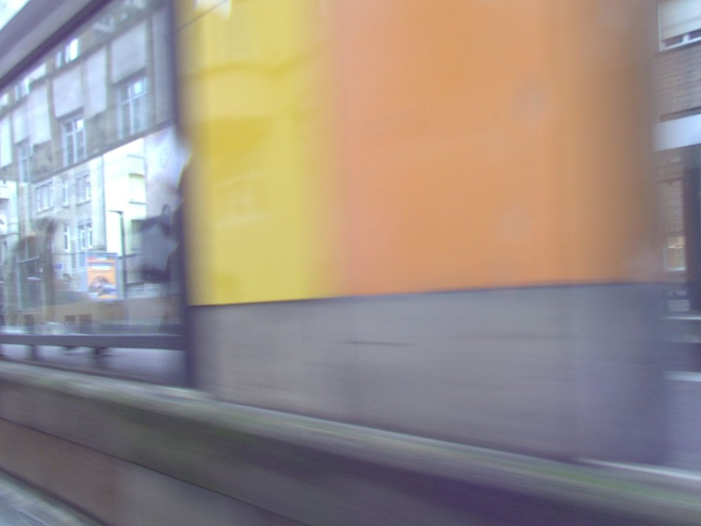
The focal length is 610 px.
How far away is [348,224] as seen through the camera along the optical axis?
6.76 feet

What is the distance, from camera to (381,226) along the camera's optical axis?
76.9 inches

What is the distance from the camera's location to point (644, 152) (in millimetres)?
1534

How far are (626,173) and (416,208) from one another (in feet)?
2.21

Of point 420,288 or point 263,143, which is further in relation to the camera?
point 263,143

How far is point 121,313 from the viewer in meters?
4.02

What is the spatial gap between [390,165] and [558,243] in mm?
615

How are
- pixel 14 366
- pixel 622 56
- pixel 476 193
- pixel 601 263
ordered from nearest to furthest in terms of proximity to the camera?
pixel 622 56 → pixel 601 263 → pixel 476 193 → pixel 14 366

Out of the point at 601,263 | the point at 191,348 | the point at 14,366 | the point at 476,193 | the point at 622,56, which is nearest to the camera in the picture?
the point at 622,56

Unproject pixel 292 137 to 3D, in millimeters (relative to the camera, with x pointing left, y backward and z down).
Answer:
(209, -2289, -448)

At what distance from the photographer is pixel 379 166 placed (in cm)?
200

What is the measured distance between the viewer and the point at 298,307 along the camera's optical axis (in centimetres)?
228

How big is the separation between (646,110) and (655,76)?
98 mm

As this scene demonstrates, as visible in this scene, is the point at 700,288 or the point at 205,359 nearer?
the point at 700,288

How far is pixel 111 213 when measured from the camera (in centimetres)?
4402

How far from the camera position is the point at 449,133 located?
195cm

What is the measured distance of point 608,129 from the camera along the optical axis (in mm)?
1566

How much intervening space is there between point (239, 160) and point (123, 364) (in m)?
2.91

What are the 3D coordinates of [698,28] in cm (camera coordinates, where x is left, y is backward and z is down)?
(-84, -143, -55)

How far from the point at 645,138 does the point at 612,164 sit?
109 millimetres

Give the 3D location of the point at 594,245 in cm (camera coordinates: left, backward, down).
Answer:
(-68, -163, -5)

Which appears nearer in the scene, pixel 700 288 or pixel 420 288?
pixel 700 288

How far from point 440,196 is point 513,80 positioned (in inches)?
14.4
